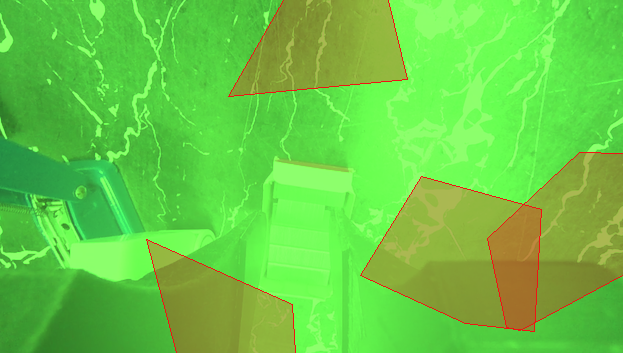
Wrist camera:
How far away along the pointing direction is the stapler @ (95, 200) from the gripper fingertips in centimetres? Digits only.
1.0
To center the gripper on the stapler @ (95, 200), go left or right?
left
